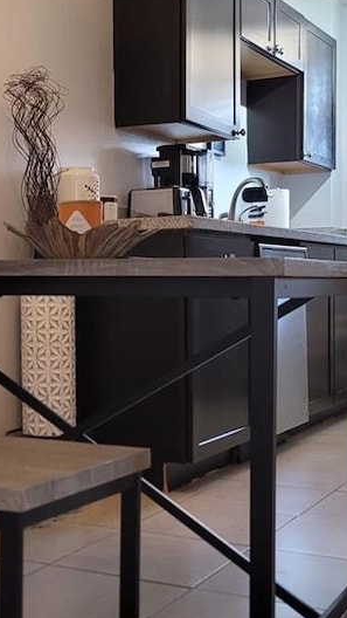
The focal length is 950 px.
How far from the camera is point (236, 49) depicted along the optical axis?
430cm

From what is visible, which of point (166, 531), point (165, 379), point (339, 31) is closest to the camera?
point (165, 379)

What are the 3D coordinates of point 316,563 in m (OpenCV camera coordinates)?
(0.35, 0.63, 2.37)

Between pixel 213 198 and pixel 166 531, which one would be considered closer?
pixel 166 531

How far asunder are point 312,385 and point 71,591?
240 cm

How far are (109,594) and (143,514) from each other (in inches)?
29.8

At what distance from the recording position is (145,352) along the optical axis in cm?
317

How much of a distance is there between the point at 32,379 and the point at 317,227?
3337mm

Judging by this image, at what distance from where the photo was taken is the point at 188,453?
3123mm

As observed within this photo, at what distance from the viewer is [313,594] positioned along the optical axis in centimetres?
212

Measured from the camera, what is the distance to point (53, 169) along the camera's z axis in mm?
3270

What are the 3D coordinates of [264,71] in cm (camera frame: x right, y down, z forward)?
(49, -128, 519)

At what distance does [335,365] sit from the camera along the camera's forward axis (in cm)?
467

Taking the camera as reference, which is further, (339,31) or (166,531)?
(339,31)

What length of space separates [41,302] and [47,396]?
31 centimetres

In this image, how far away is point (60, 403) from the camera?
9.87 feet

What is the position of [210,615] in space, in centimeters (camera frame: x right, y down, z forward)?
(8, 65, 200)

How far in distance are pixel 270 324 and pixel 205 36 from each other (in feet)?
8.65

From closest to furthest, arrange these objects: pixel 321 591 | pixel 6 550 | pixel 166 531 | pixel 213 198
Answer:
pixel 6 550 < pixel 321 591 < pixel 166 531 < pixel 213 198

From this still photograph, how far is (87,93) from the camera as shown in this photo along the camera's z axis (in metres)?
3.64

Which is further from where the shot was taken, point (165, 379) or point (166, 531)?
point (166, 531)

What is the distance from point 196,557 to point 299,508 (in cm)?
63

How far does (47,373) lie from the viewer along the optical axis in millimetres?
3017
